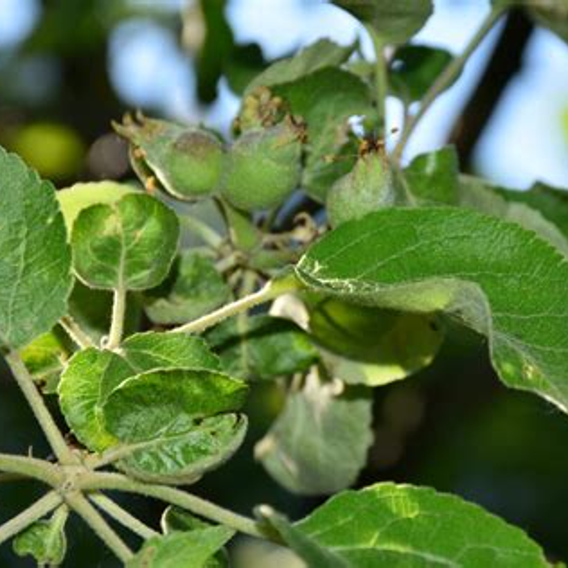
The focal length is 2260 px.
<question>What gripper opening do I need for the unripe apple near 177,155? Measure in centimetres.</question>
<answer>1.4 cm</answer>
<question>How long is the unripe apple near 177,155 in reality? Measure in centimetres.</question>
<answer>2.5 cm</answer>
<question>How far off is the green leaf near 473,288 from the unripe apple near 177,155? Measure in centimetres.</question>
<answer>8.6 cm</answer>
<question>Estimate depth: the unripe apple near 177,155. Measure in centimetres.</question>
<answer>47.0 cm</answer>
